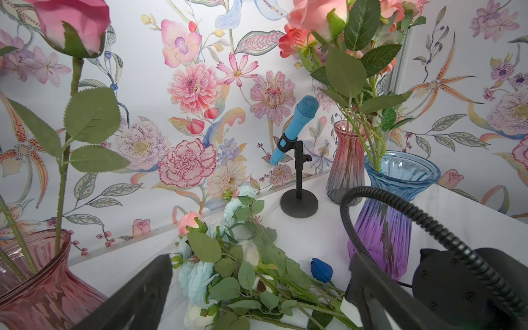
Query: A mislabeled point sits on the vase at pixel (52, 301) although it was supposed to mark the blue bud at pixel (321, 269). Is the mistake an offset to the right or left? Answer in JSON.
Result: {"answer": "left"}
Query: If the arm must approach the vase at pixel (52, 301) from the side without crossing over the blue microphone at pixel (307, 107) in the image, should it come from the right or left? Answer in JSON.
Result: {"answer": "left"}
Query: If the two objects were actually the same size, which would look smaller in the image, the vase at pixel (52, 301) or the blue bud at pixel (321, 269)? Answer in JSON.
Result: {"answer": "the blue bud"}
Query: Swiping the blue microphone at pixel (307, 107) toward the gripper: left or right, from the camera's view? Answer in JSON.
Result: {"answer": "left"}
Query: To make 'the vase at pixel (52, 301) is ___ the camera than the blue bud at pixel (321, 269)' false, which would you put in the blank, farther from or closer to? Answer in JSON.
Result: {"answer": "farther from"}
Query: To make more packing room between the gripper and the blue bud at pixel (321, 269), which direction should the blue bud at pixel (321, 269) be pushed, as seen from the camera, right or left? Answer in JSON.
Result: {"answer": "right"}
